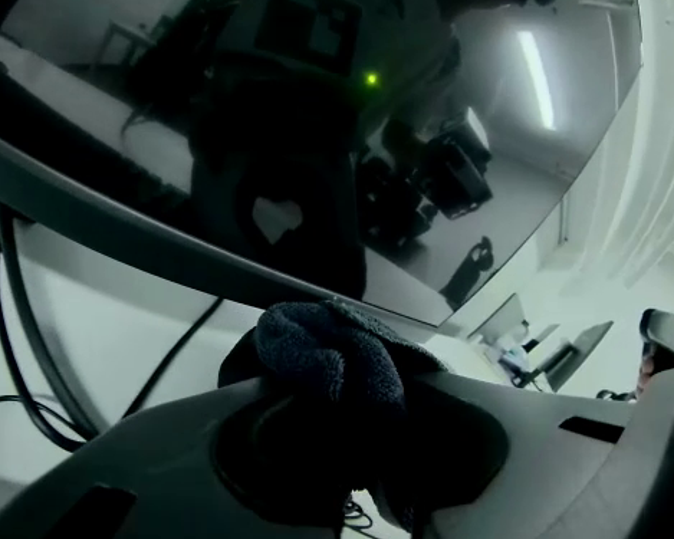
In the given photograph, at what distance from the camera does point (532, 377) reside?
705 mm

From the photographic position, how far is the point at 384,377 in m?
0.075

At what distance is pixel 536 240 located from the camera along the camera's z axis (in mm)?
1061

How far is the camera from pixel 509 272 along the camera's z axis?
43.62 inches

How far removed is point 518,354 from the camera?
105.8cm

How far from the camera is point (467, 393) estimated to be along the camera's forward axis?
63mm

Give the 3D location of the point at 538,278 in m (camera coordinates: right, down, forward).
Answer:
(1.647, 0.094, 1.385)

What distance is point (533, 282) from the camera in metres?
1.401

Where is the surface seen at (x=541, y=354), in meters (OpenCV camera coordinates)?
(2.157, 0.950, 1.709)

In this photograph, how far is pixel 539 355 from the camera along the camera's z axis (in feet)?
5.620

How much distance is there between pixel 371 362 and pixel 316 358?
2.1 cm

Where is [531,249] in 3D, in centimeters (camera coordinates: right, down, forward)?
(122.8, -11.3, 108.5)

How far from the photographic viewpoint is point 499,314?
63.8cm
